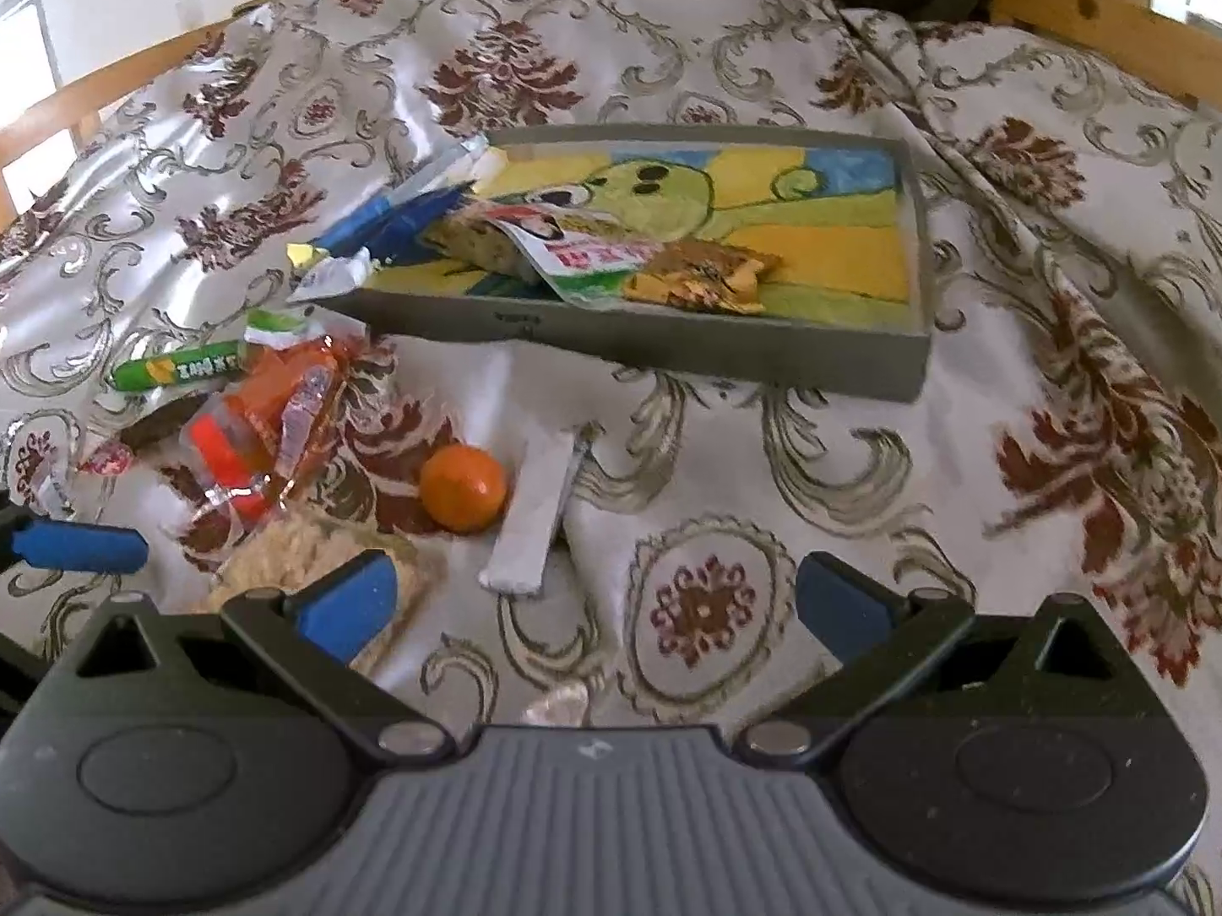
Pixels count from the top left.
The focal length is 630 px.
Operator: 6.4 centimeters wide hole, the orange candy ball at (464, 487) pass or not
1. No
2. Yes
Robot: 2.
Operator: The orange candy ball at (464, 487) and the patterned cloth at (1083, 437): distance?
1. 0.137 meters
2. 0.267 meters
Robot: 2.
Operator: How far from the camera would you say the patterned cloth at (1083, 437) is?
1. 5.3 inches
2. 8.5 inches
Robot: 2.
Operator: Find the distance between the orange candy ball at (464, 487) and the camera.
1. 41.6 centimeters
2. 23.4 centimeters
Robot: 2.
